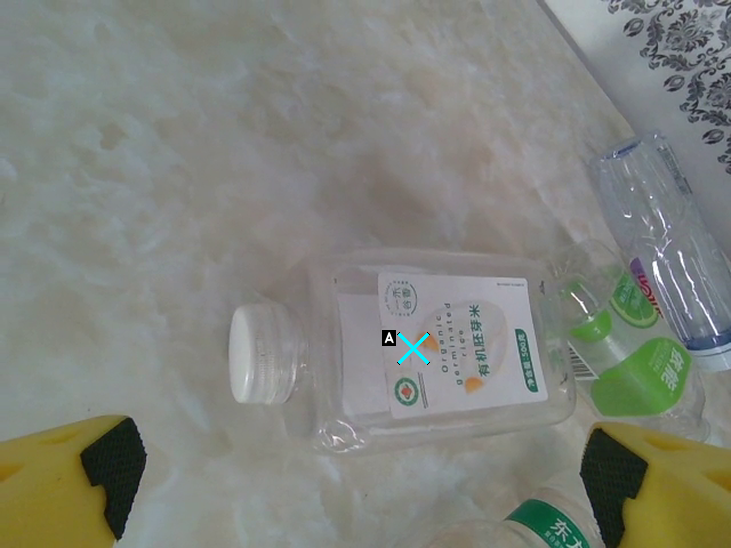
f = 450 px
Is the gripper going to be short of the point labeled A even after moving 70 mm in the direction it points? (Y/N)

Y.

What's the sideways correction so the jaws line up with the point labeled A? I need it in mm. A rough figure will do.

21 mm right.

